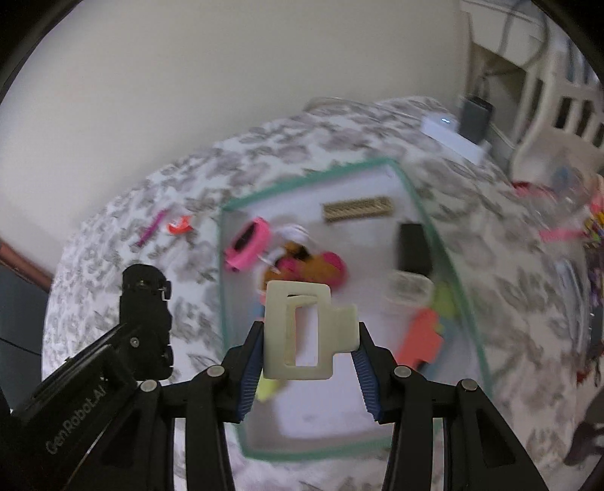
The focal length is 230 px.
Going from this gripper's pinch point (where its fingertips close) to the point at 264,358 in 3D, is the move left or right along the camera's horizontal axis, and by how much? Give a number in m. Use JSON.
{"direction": "left", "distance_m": 0.021}

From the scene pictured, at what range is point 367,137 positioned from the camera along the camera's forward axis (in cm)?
32.2

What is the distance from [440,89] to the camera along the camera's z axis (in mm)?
350

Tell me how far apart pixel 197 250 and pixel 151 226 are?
13.8 cm

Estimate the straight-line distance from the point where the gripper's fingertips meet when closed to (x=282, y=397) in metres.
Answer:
0.115

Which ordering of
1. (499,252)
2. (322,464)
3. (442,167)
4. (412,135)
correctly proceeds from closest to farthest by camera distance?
(322,464), (499,252), (442,167), (412,135)

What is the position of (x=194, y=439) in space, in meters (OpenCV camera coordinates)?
(-0.029, 0.045, 0.043)

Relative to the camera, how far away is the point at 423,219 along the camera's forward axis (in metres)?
0.223

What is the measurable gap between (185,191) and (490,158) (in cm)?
53.9

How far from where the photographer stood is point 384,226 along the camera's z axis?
0.815ft

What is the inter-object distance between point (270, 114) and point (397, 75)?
0.290 m

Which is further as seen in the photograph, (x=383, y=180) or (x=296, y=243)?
(x=383, y=180)

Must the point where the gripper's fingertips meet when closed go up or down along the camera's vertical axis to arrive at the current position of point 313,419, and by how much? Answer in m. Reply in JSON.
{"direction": "down", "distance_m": 0.106}

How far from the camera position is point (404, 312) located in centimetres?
19.1

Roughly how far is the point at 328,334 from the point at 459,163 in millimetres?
328

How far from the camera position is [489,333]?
174 mm

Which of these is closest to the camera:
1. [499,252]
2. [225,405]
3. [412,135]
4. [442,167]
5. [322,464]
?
[225,405]

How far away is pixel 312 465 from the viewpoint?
0.162m

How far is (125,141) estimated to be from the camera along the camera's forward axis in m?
0.375

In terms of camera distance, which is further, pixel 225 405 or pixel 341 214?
pixel 341 214

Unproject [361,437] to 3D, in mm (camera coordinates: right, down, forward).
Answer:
(50, 156, 165)

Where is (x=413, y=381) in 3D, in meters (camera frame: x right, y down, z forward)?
(0.037, 0.040, 0.068)

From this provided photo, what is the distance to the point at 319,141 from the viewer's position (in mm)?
339

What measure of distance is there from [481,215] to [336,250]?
0.643 ft

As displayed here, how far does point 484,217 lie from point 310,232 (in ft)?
0.736

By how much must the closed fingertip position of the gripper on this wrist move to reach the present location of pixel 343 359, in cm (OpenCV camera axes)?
(3.4, 5.0, 7.2)

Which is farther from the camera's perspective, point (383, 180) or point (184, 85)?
point (184, 85)
